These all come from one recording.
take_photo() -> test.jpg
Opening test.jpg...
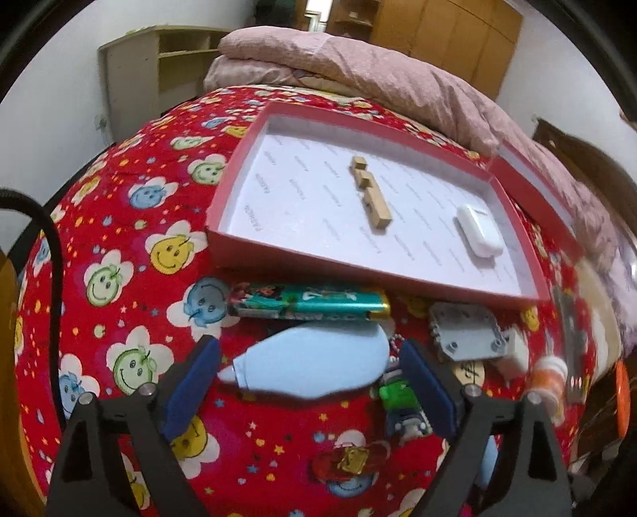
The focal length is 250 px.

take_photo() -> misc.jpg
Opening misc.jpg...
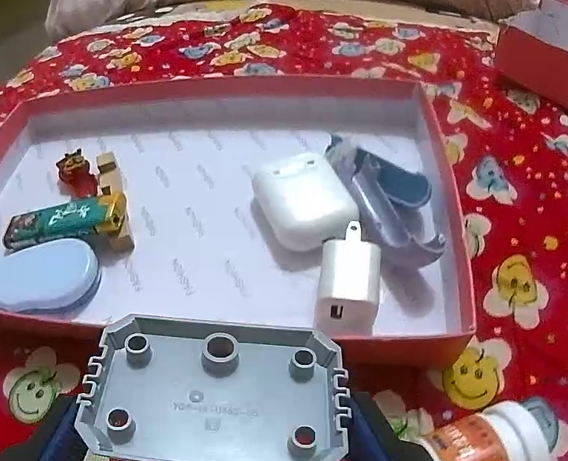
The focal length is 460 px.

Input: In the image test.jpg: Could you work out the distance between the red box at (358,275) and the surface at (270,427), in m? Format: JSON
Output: {"answer_m": 0.087}
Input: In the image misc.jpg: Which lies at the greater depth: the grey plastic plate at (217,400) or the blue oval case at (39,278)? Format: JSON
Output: {"answer": "blue oval case"}
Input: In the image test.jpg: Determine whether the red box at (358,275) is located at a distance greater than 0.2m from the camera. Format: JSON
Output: {"answer": false}
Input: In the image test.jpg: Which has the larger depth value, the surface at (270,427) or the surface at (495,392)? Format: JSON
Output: {"answer": "surface at (495,392)"}
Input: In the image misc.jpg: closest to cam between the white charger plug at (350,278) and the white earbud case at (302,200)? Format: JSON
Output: {"answer": "white charger plug"}
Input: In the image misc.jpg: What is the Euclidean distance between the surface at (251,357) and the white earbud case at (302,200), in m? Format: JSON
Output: {"answer_m": 0.110}
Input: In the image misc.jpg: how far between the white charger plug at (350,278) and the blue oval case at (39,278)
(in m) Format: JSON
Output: {"answer_m": 0.151}
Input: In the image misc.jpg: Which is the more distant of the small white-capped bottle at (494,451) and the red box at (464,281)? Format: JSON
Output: {"answer": "red box"}
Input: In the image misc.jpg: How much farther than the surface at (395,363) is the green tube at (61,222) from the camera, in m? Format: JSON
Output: {"answer_m": 0.041}
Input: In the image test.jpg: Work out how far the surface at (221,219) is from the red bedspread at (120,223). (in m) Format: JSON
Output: {"answer_m": 0.085}
